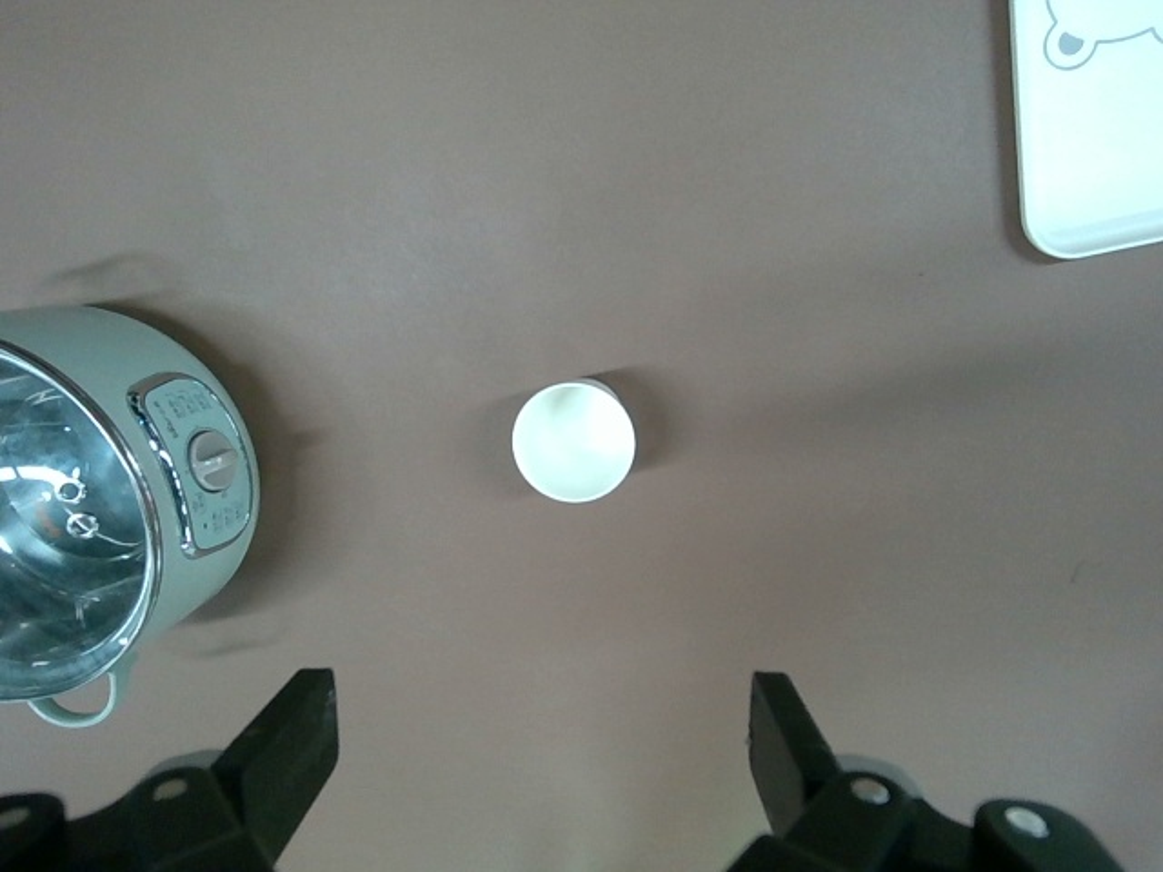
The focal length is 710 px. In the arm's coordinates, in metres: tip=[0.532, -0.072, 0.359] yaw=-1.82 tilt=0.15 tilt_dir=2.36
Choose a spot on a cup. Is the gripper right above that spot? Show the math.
Cup: pixel (575, 427)
Going straight down, the gripper lands at: (608, 427)
Gap right in the picture ≈ -0.024 m
Gap up in the picture ≈ -0.002 m
Picture right, in the arm's axes = (cos(yaw), sin(yaw)) = (cos(-1.82), sin(-1.82)) = (-0.247, -0.969)
Picture up, in the arm's axes = (-sin(yaw), cos(yaw)) = (0.969, -0.247)
Move = gap right × picture right + gap up × picture up = -0.024 × (-0.247, -0.969) + (-0.002) × (0.969, -0.247) = (0.004, 0.024) m
New position = tip + move = (0.532, -0.072) + (0.004, 0.024) = (0.536, -0.048) m
Length of the move = √(0.004² + 0.024²) = 0.024 m
Lined up (within 0.02 m)? 0.024 ≥ 0.02, so no
